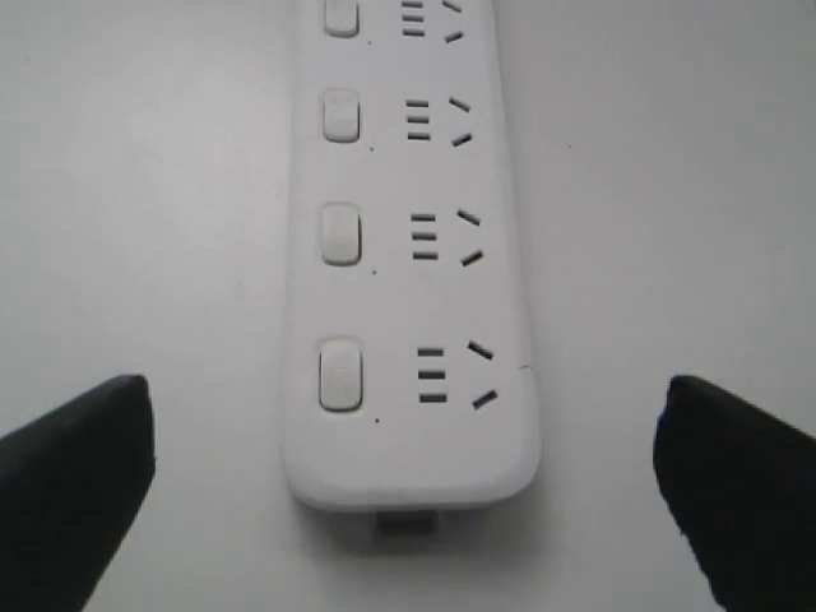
Q: What's the z-distance of the power strip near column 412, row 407 from the camera?
A: Approx. 6.6 inches.
